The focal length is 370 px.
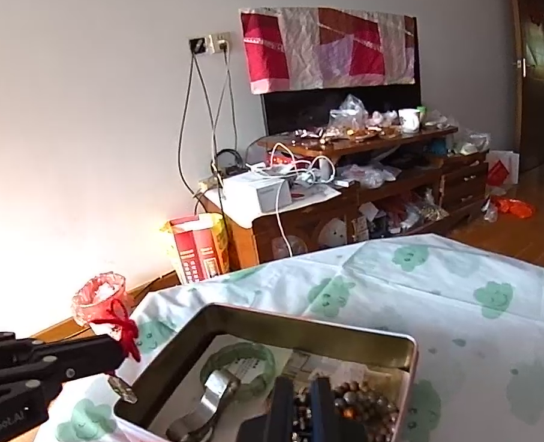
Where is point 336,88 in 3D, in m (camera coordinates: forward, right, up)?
(1.526, 0.267, 0.591)

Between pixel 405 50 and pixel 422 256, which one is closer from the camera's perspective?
pixel 422 256

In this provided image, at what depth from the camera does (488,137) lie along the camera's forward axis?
1591mm

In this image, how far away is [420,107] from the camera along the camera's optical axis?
5.523 ft

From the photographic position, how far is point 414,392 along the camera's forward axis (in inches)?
10.03

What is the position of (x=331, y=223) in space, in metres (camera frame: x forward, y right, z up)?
(1.367, 0.221, -0.007)

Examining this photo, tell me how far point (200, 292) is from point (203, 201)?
3.644 feet

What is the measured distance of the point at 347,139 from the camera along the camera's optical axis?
1.380 meters

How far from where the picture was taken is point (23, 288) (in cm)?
126.7

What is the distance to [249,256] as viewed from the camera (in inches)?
51.03

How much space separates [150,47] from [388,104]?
1110mm

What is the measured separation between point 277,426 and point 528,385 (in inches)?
10.56

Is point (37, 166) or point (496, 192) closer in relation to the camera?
point (37, 166)

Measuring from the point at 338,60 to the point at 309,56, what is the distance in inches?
5.90

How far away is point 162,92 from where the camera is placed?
53.36 inches

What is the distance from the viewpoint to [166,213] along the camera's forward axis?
1500 mm

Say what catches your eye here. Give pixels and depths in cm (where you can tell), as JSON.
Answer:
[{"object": "small pendant", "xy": [123, 390], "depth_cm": 19.6}, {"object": "green bangle", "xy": [242, 360]}, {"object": "silver cuff", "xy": [206, 408], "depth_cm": 24.8}]

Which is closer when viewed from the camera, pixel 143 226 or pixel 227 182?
pixel 227 182
